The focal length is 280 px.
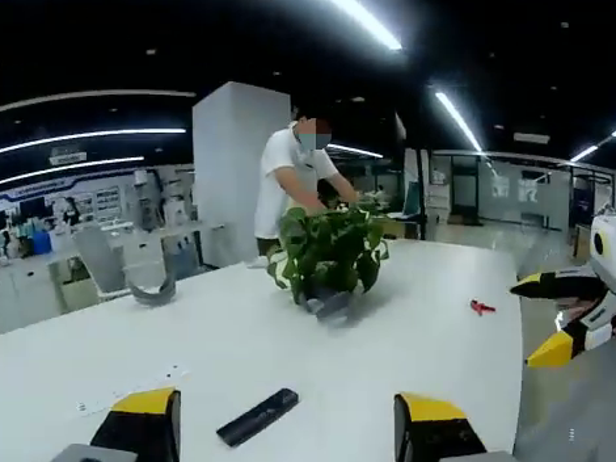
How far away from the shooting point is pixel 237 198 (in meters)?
2.767

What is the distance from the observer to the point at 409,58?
8.172ft

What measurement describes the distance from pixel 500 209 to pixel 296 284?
5.718 metres

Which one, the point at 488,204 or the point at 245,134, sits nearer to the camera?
the point at 245,134

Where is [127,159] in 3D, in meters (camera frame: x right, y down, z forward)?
(-3.271, -1.402, 4.205)

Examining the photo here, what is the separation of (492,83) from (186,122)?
14.867ft

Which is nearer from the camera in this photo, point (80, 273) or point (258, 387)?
point (258, 387)

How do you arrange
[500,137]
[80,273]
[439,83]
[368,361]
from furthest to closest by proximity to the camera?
[500,137] → [439,83] → [80,273] → [368,361]

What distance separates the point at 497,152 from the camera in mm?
4548

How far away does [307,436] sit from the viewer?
0.320 m

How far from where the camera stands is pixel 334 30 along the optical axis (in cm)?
205.1

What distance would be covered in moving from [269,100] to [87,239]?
8.210 feet

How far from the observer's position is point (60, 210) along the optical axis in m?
3.244

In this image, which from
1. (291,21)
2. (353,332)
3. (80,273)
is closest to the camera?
(353,332)

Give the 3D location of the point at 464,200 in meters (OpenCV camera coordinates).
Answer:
(3.259, -0.700, 5.098)

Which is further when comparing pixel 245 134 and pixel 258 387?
pixel 245 134

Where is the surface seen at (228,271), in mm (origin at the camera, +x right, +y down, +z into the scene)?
(-348, 174, 1176)

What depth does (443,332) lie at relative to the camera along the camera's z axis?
58.2 centimetres

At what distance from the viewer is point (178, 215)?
10.327ft

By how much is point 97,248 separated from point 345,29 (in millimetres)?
2591

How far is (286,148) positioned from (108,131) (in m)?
3.371

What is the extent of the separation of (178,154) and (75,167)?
6.820ft

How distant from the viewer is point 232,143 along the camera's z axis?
2716mm
